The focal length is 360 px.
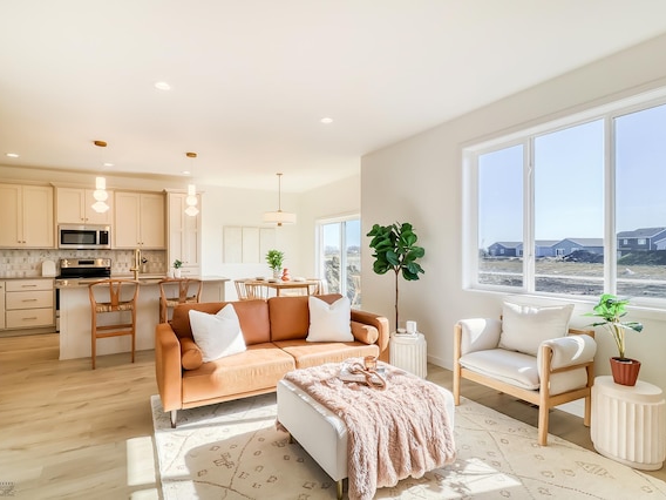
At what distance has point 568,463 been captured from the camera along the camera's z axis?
2394mm

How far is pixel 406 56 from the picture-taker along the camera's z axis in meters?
2.80

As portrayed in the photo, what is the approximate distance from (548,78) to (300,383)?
10.7 feet

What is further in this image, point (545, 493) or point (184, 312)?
point (184, 312)

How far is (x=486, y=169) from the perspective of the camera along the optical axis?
407 centimetres

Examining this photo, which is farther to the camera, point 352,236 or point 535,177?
point 352,236

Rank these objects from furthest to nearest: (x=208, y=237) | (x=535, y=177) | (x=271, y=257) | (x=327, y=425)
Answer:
(x=208, y=237)
(x=271, y=257)
(x=535, y=177)
(x=327, y=425)

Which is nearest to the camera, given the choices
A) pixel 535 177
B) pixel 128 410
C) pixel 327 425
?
pixel 327 425

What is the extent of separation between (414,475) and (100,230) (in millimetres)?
6574

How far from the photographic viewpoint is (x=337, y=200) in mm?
7389

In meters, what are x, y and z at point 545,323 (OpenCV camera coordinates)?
(1.71, 0.59, 3.00)

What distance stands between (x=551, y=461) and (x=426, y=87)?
3.05 metres

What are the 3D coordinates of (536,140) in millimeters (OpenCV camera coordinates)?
(1970, -1065, 3601)

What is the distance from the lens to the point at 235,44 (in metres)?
2.57

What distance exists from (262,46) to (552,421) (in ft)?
12.1

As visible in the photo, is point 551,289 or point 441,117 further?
point 441,117

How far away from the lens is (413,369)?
3.79m

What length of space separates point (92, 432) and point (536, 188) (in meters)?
4.36

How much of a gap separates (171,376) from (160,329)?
609 mm

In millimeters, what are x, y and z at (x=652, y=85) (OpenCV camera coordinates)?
(2269, -1173, 2667)

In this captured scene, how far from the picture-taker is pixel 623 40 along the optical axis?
2.67 m

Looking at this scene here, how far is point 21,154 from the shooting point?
206 inches

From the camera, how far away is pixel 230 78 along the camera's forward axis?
3070 millimetres
